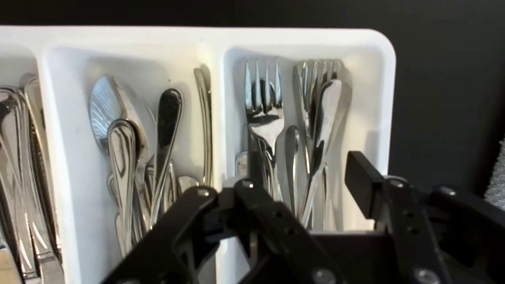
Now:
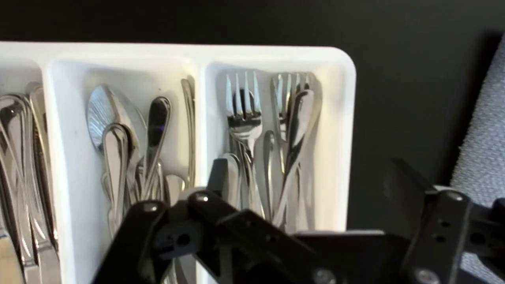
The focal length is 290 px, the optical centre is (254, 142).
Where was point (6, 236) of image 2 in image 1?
[4, 246]
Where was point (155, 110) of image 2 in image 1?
[165, 104]
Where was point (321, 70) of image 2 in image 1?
[352, 56]
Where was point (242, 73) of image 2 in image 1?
[263, 61]
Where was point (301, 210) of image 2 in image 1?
[328, 213]
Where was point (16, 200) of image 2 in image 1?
[13, 206]
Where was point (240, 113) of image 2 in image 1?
[259, 107]
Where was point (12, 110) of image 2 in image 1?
[7, 105]
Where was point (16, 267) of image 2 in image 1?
[17, 279]
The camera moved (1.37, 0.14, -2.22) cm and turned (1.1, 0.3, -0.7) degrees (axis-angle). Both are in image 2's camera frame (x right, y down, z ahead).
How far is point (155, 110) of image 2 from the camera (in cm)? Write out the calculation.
Match in image 1: (165, 104)
Lens distortion: small
Without the rotation = (165, 104) rotated by (-1.1, -0.3, 0.7) degrees = (164, 109)
Shift in x = 164 - 155 = 9 px, too small to triangulate
Depth by eye ≈ 21.5 cm
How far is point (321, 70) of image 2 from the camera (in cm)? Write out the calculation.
Match in image 1: (352, 56)
Lens distortion: small
Without the rotation = (352, 56) rotated by (-1.1, -0.3, 0.7) degrees = (351, 63)
Shift in x = 351 - 321 = 30 px
Pixels from centre = 351 - 254 = 97 px
Depth = (focal length × move right - pixels from centre × move ahead) / shift = (290 × 1.37 - 97 × (-2.22)) / 30 = (397.3 - (-215.34)) / 30 = 612.64 / 30 = 20.4 cm
